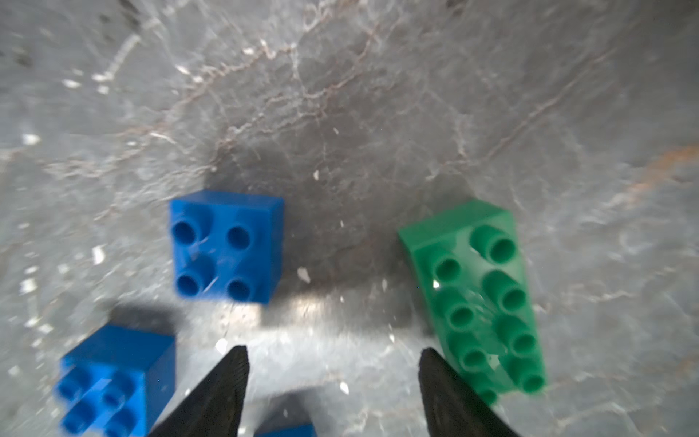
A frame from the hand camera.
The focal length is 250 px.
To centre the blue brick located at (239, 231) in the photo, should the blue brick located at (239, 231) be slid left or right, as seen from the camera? right
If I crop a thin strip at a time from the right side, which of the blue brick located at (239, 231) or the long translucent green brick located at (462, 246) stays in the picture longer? the blue brick
